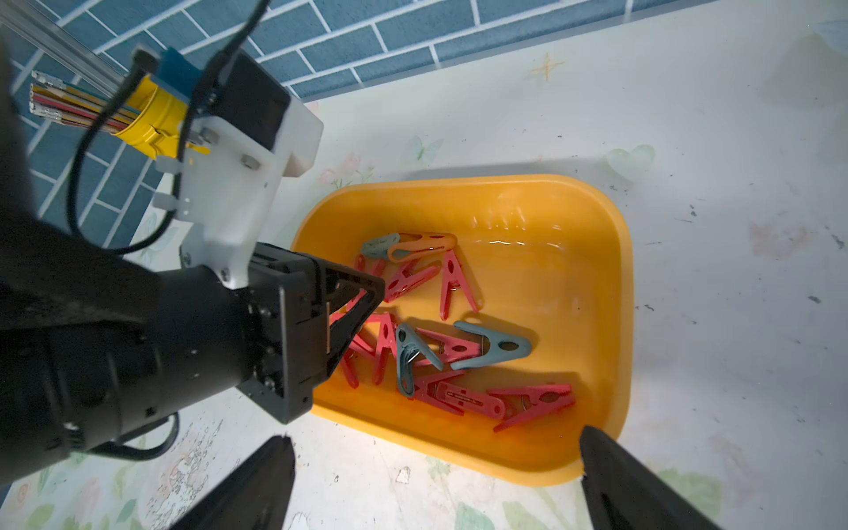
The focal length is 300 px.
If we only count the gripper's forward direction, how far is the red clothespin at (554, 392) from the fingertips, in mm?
approximately 86 mm

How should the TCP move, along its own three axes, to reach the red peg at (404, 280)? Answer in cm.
left: 2.3 cm, down: 3.9 cm and forward: 18.0 cm

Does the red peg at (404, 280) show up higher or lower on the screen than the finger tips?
higher

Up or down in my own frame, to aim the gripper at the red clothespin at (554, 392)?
down

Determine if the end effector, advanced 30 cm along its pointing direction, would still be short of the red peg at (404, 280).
no

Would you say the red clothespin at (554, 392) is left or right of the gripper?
right

